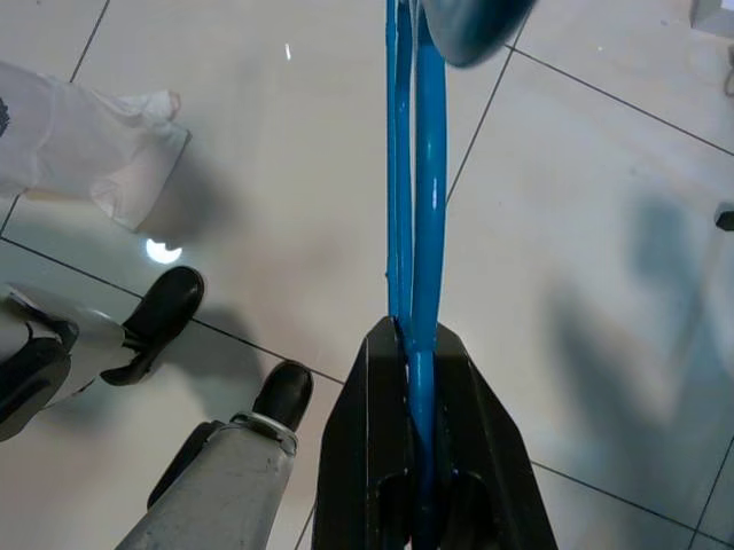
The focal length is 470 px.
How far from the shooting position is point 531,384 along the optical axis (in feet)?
2.33

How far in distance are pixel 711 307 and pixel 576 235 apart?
11.09 inches

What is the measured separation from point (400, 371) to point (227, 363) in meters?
0.63

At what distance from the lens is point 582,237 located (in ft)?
2.42

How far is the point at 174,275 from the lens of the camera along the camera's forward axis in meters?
0.64

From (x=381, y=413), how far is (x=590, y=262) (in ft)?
2.49

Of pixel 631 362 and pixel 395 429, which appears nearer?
pixel 395 429

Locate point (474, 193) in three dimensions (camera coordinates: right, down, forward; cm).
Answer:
(17.1, -11.4, 71.0)

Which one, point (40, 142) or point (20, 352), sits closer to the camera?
point (20, 352)

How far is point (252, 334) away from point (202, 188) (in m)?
0.22

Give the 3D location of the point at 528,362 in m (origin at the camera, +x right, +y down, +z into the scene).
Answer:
(0.255, 0.147, 0.712)

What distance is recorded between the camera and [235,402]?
665mm

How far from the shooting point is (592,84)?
75.2 centimetres

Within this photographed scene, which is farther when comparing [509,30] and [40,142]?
[40,142]

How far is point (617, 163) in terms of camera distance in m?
0.76

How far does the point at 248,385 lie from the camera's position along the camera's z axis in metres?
0.67

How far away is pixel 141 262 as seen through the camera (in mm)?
659
